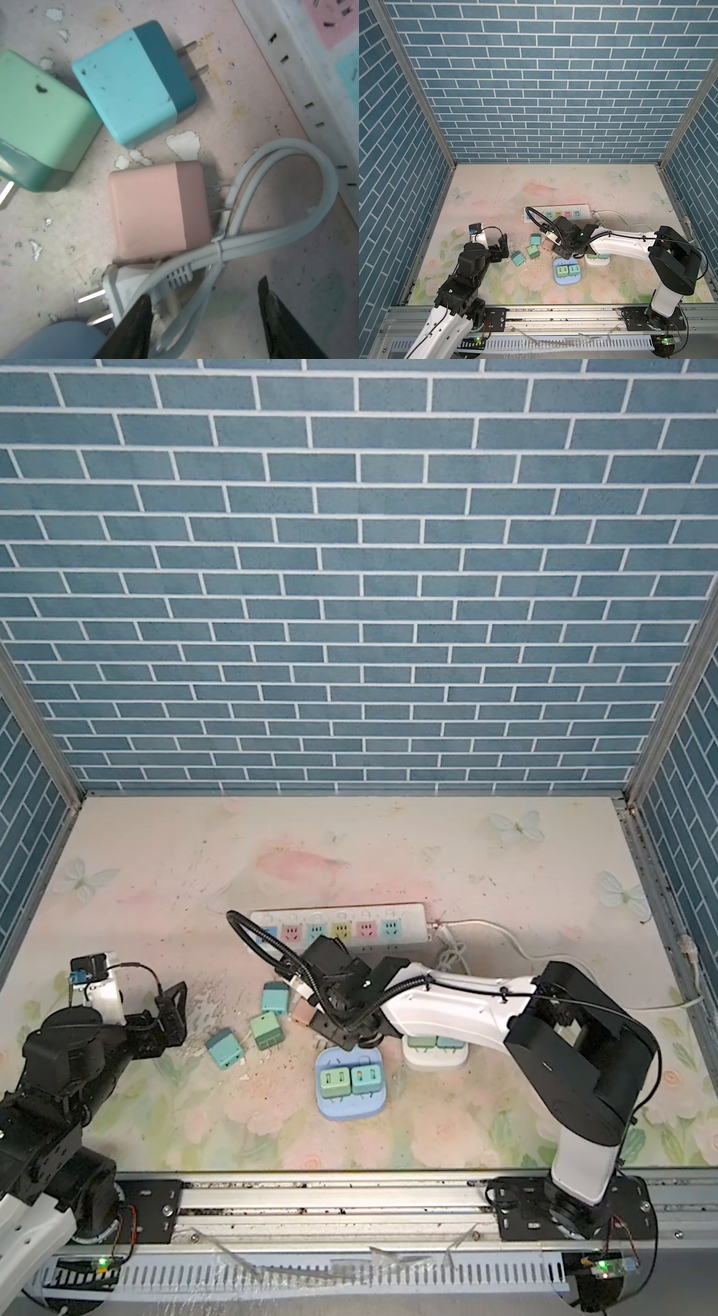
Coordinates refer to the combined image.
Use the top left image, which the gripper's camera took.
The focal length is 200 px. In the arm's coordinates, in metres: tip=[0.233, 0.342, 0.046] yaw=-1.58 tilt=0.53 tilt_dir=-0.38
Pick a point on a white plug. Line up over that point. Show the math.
White plug: pixel (114, 288)
Going straight down, the gripper lands at: (193, 274)
Error right in the picture ≈ -0.043 m
Error up in the picture ≈ 0.003 m
Picture right, in the arm's axes = (cos(yaw), sin(yaw)) = (cos(-1.58), sin(-1.58)) = (-0.009, -1.000)
Picture up, in the arm's axes = (-sin(yaw), cos(yaw)) = (1.000, -0.009)
Move = error right × picture right + error up × picture up = -0.043 × (-0.009, -1.000) + 0.003 × (1.000, -0.009) = (0.003, 0.043) m
Target = tip + move = (0.233, 0.342) + (0.003, 0.043) = (0.236, 0.385) m
Length of the move = √(0.003² + 0.043²) = 0.043 m
Lined up before moving (within 0.02 m)? 0.043 ≥ 0.02, so no
